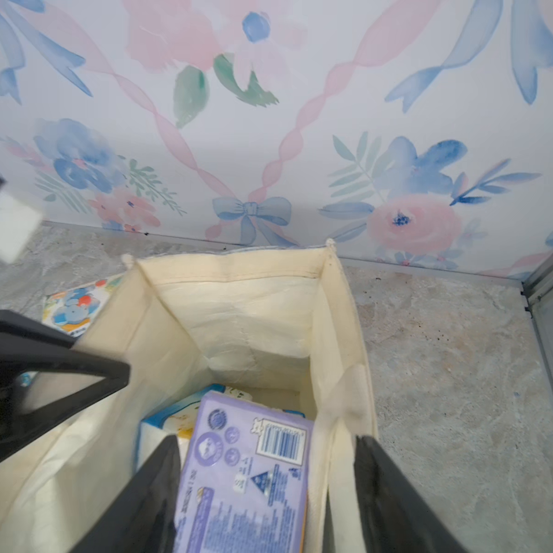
Q: Which direction and how far sideways to align the fingertips with the bag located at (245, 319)? In cm, please. Roughly is fine. Return JSON. Positive means left.
A: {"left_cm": 3}
Q: I'd like the distance from the camera to the bag. In cm, please. Roughly is fine. Return JSON.
A: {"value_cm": 29}
Q: Tell me the horizontal and vertical moves to align the end effector with the lavender tissue pack. In cm, please. Roughly is fine. Return JSON. Positive means left and down.
A: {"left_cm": 2, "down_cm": 15}
Q: In the direction the gripper is pointing, how far off is the lavender tissue pack? In cm, please. Roughly is fine. Return JSON.
A: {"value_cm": 9}
